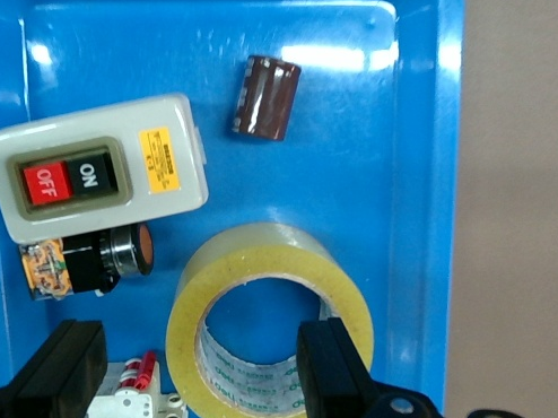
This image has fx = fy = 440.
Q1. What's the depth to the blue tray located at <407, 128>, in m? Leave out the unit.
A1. 0.25

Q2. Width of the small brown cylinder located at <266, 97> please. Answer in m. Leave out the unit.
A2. 0.03

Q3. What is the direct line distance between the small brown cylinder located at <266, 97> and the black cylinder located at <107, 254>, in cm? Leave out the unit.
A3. 12

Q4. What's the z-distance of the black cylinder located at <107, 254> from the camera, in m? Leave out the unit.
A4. 0.24

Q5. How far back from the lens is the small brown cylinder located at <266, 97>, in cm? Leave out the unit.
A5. 23

